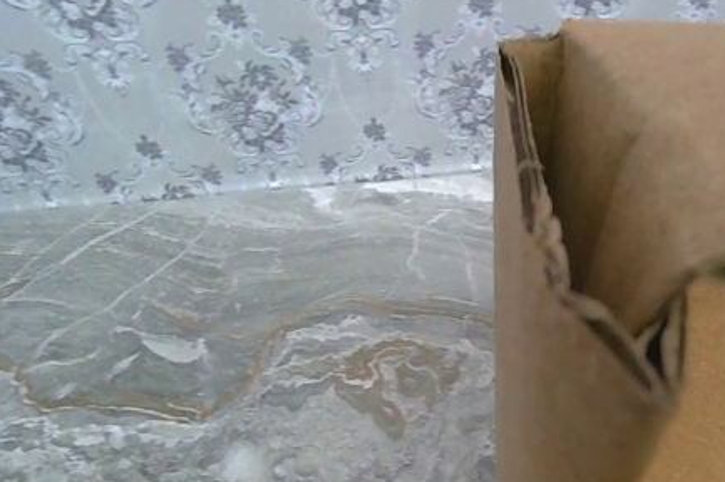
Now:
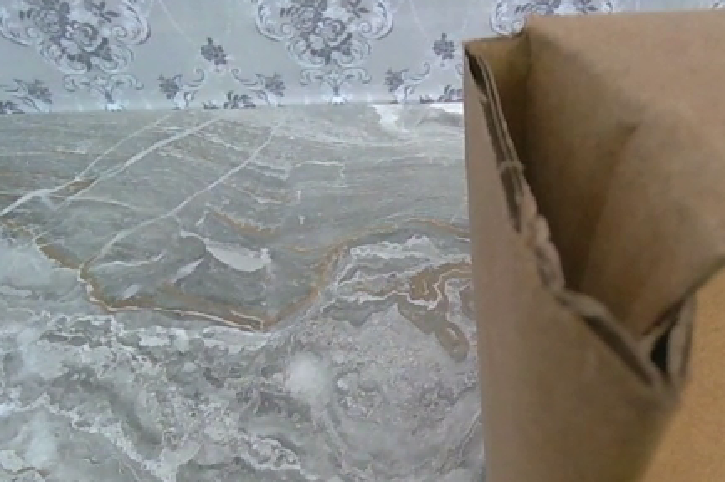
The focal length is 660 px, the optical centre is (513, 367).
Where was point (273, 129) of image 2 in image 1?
[209, 219]
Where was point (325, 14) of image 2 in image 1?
[256, 107]
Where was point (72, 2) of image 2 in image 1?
[5, 110]
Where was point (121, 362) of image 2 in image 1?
[54, 464]
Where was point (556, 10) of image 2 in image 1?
[479, 91]
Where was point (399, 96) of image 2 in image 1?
[334, 177]
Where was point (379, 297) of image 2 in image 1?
[315, 379]
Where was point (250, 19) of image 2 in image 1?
[182, 115]
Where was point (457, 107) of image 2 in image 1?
[392, 183]
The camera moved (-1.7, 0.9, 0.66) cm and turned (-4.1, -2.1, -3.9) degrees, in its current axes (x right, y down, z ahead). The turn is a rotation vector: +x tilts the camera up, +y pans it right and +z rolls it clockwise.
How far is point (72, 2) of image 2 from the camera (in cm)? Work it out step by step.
In image 1: (5, 110)
Lens distortion: too large to triangulate
Depth by eye ≈ 29.9 cm
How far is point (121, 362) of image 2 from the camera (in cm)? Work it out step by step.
In image 1: (54, 464)
Lens distortion: too large to triangulate
Depth by eye ≈ 24.2 cm
